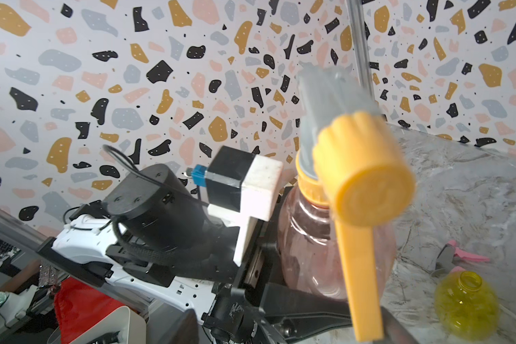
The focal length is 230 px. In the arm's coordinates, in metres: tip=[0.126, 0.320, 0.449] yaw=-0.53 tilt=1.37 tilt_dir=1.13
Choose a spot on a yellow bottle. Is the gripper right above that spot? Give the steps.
Yellow bottle: at (466, 308)
Where the gripper would land: below the picture
Offset right in the picture: about 0.153 m
Offset up in the picture: about 0.122 m
Picture right, in the arm's axes = (cos(yaw), sin(yaw)) = (cos(-0.53), sin(-0.53)) = (0.863, -0.506)
Picture up, in the arm's axes = (-sin(yaw), cos(yaw)) = (0.506, 0.863)
Move = offset right * picture right + offset up * picture up = 0.153 * (0.863, -0.506) + 0.122 * (0.506, 0.863) = (0.194, 0.028) m
Goal = tip + move = (0.126, 0.320) + (0.194, 0.028) = (0.320, 0.348) m
Length of the move = sqrt(0.194^2 + 0.028^2) = 0.196 m
Lined up (within 0.02 m)? 0.196 >= 0.02, so no
